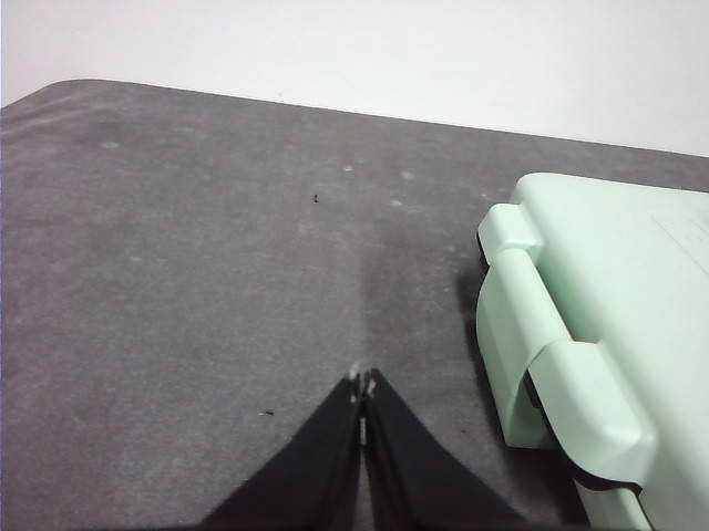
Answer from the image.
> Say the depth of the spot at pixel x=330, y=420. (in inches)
3.7 inches
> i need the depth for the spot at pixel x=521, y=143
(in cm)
66.5 centimetres
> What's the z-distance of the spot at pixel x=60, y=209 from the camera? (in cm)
38.6 centimetres
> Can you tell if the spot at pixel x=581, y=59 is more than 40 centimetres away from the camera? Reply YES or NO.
YES
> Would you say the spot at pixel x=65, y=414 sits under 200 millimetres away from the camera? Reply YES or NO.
NO
